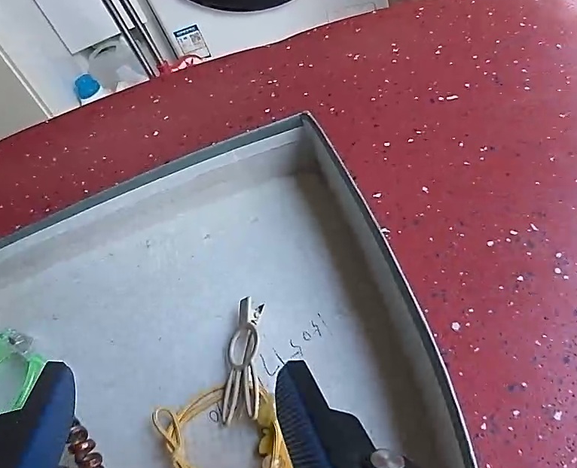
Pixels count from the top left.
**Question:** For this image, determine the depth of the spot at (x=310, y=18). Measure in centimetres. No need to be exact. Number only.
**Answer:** 115

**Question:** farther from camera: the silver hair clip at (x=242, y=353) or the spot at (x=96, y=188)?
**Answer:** spot at (x=96, y=188)

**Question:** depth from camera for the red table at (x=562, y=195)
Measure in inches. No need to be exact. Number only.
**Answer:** 8

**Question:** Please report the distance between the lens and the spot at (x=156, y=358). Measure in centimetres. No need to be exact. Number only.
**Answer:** 20

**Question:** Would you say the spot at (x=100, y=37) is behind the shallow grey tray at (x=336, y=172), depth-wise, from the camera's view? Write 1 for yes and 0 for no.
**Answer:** 1

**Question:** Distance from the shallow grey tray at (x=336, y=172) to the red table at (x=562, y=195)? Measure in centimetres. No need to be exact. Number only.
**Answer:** 12

